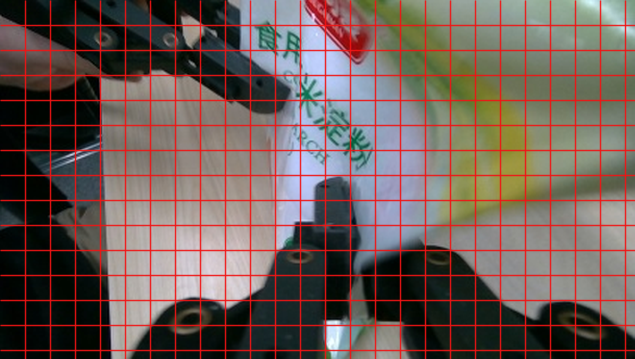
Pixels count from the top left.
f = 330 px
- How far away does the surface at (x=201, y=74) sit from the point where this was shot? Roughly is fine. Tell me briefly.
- Maybe 13cm.
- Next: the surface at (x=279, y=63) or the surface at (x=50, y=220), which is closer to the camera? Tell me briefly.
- The surface at (x=279, y=63) is closer.
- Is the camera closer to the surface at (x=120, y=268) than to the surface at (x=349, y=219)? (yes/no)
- no
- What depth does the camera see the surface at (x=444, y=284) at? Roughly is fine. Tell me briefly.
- The surface at (x=444, y=284) sits about 6cm away.
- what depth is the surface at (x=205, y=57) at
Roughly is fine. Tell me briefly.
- Looks like 13cm.
